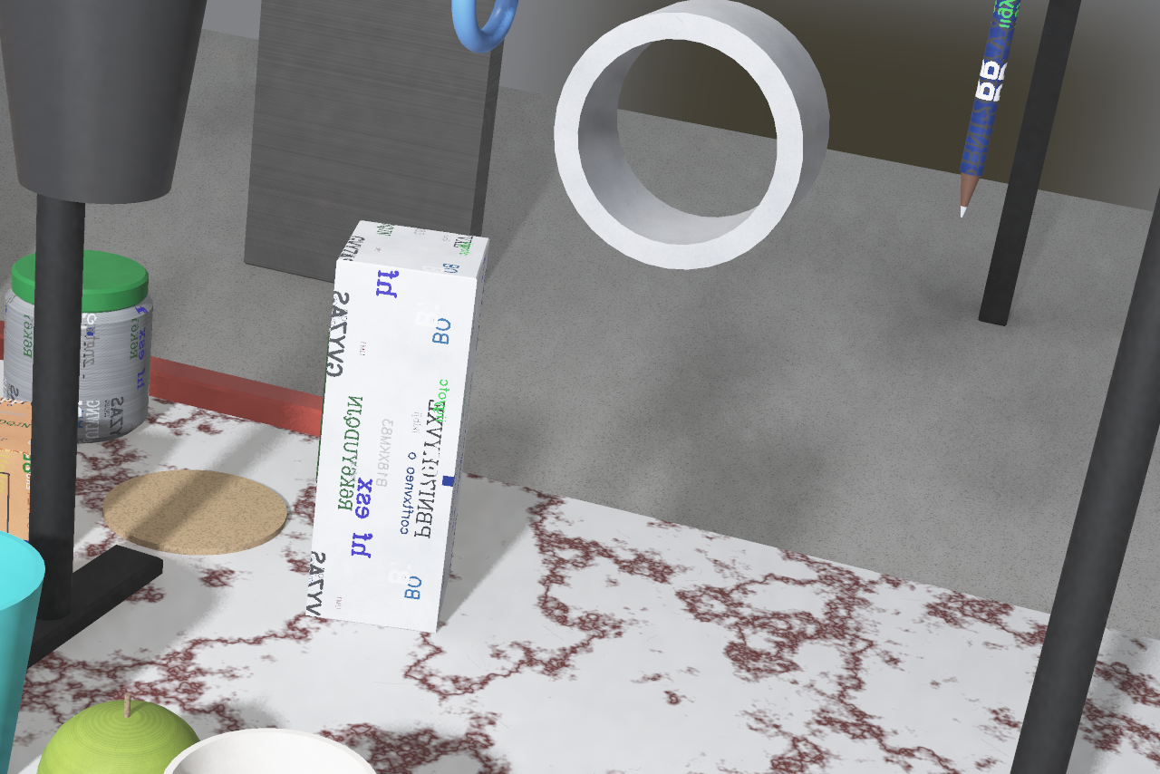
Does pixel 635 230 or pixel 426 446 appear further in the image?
pixel 426 446

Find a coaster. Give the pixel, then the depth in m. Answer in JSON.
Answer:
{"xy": [194, 512], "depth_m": 1.026}

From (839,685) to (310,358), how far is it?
2214 mm

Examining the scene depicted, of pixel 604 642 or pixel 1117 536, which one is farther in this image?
pixel 604 642

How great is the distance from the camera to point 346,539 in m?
0.923

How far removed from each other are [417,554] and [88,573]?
17.1cm

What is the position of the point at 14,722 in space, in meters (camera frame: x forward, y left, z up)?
(0.761, 0.241, -0.143)

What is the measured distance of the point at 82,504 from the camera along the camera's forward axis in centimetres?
102.6

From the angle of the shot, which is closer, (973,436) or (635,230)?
(635,230)

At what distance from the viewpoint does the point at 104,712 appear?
71.9cm

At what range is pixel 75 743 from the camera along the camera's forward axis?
2.313 ft

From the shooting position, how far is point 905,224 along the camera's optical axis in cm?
447.2

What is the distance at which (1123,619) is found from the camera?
99.89 inches

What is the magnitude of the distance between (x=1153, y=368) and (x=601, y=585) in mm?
428

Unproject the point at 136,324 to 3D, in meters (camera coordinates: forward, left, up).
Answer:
(1.092, 0.271, 0.038)

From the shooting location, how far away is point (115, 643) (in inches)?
35.01

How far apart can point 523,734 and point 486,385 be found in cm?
220.7

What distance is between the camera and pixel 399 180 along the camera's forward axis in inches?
131.77
